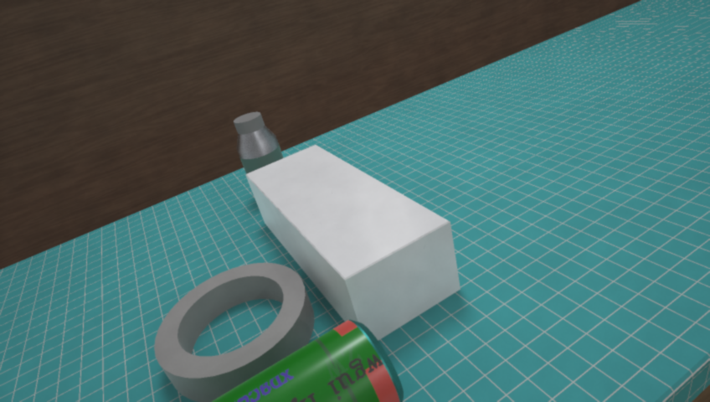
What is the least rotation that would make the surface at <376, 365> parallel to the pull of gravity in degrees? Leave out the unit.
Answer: 47
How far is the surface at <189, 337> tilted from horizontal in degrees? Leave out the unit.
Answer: 90
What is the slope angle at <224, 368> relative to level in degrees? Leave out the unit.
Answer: 1
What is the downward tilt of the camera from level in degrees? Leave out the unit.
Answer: 29
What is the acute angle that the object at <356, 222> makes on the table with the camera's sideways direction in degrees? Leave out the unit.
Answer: 61
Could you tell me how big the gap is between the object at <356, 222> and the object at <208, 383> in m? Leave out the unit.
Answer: 0.011
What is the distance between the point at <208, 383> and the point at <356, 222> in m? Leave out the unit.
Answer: 0.137
